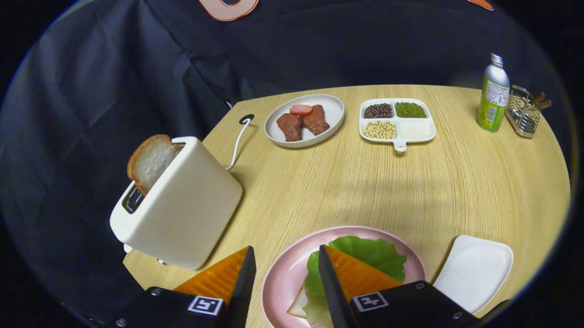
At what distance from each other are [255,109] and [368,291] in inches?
27.12

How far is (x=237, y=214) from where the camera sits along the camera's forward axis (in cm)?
36.7

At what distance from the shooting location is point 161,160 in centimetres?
24.7

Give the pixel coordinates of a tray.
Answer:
(475, 269)

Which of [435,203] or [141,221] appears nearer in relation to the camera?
[141,221]

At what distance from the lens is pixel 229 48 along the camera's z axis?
0.719 metres

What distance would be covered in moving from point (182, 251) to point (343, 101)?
0.544 meters

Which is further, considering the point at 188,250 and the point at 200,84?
the point at 200,84

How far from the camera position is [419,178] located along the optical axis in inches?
10.98

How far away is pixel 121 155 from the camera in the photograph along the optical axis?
2.110 ft

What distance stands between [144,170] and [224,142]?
0.378 meters

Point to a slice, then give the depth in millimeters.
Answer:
(150, 161), 230 millimeters

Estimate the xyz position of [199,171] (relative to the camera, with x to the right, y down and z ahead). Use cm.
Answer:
(-14.0, 1.3, 28.3)

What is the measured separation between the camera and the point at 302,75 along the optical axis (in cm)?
71.8

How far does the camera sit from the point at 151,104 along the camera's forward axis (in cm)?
75.7

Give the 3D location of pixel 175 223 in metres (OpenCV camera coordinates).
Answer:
(-0.168, 0.100, 0.245)

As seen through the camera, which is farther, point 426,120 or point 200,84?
point 200,84

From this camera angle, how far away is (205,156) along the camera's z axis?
0.293 m

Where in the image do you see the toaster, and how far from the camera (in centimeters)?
[182, 202], 25.5 centimeters

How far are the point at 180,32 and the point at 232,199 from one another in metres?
0.996
